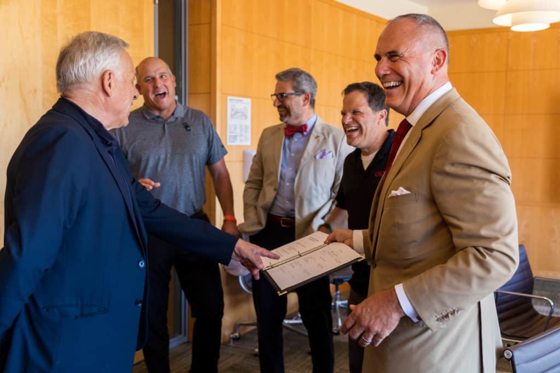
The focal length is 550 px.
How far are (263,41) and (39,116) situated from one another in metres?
2.50

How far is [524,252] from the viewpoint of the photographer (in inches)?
158

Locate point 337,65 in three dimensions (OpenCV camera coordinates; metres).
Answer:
(0.66, -1.38, 6.27)

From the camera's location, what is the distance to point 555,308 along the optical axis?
6266 mm

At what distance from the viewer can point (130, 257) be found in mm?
1990

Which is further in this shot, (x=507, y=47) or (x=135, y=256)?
(x=507, y=47)

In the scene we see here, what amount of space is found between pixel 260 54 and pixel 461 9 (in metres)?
4.00

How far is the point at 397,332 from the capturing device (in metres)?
1.74

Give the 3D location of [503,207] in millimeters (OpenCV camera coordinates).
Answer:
(615, 59, 1505)

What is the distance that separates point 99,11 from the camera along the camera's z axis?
3.48 meters

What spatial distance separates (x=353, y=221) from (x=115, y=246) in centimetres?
145

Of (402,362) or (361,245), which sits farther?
(361,245)

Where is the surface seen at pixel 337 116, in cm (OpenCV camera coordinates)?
(66, -81, 632)

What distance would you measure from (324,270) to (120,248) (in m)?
0.77

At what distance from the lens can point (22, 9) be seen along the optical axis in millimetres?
3021

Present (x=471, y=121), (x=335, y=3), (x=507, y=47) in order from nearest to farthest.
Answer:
1. (x=471, y=121)
2. (x=335, y=3)
3. (x=507, y=47)

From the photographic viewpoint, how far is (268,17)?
5.15 meters

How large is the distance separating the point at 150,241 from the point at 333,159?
49.8 inches

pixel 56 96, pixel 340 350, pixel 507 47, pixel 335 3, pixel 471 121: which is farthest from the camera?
pixel 507 47

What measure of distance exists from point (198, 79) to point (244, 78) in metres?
0.44

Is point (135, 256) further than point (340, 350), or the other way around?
point (340, 350)

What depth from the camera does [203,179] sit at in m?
3.65

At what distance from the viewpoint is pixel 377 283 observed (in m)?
1.85
